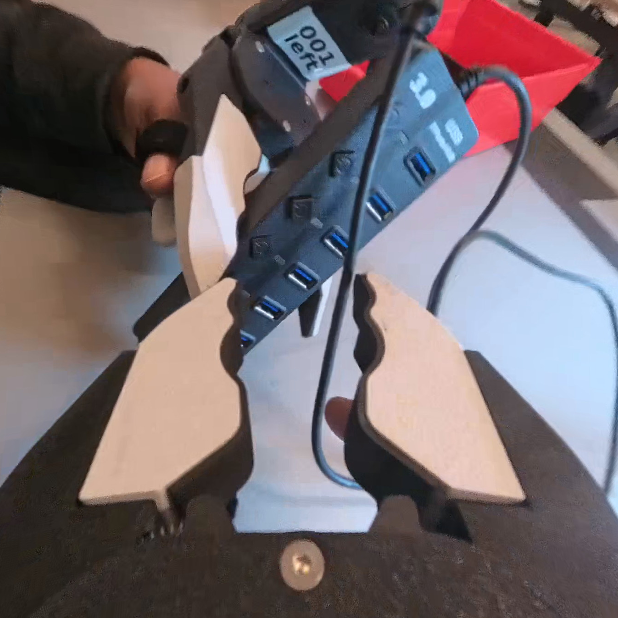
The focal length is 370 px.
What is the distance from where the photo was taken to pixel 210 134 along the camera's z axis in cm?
14.7

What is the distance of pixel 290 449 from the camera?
0.713 feet

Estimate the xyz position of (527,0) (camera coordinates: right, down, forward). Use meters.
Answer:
(2.507, -3.547, 4.260)

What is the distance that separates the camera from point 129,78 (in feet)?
0.703

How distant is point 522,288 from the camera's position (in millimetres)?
350

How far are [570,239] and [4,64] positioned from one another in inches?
20.45

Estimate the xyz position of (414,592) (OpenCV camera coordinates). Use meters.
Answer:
(0.013, 0.036, 0.048)

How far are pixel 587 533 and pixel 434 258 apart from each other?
0.305 metres

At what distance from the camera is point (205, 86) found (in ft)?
0.501

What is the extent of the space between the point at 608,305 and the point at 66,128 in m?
0.480

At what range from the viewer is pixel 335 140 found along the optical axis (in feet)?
0.432

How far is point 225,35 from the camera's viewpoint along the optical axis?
0.583 ft

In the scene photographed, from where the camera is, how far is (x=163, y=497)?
61 millimetres

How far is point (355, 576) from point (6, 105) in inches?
12.56

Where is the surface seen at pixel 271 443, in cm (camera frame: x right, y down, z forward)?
(-2.2, 7.9, 21.7)

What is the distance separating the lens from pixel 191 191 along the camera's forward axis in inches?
5.38

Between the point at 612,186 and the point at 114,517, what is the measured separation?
67.2 cm
